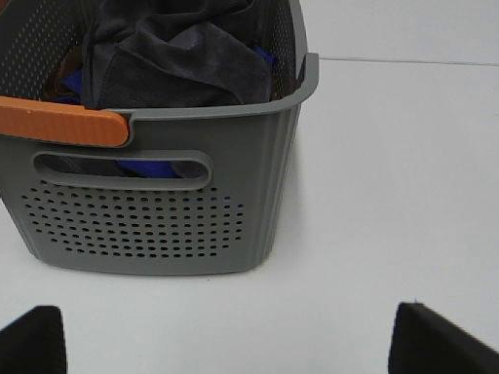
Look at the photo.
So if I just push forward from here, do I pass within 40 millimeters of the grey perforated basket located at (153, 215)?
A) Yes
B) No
B)
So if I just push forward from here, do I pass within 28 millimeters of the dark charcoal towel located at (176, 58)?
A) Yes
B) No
B)
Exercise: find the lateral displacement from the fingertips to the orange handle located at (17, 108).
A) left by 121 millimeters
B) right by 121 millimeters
A)
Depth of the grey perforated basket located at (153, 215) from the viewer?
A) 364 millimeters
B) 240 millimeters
A)
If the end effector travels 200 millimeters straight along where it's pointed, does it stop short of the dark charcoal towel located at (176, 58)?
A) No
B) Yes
B)
